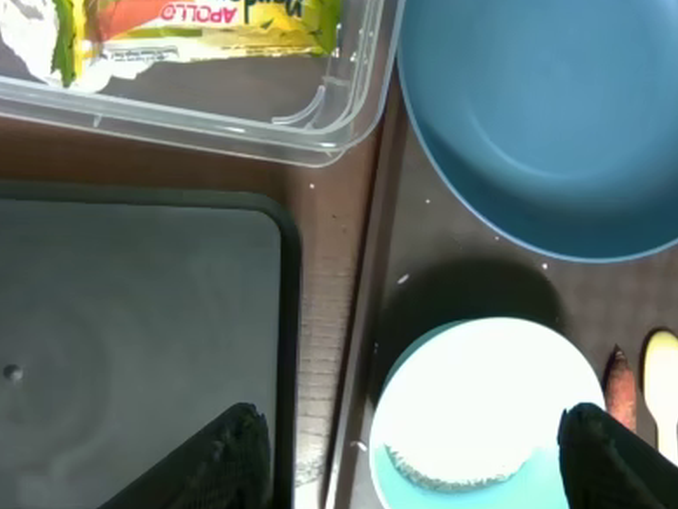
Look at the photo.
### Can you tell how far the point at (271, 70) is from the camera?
28.5 centimeters.

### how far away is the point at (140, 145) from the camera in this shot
28.7 centimeters.

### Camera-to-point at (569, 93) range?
29.8 centimeters.

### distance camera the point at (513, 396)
30.5 centimeters.

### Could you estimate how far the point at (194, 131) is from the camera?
28.7 centimeters.

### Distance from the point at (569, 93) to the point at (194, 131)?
20.0 centimeters.

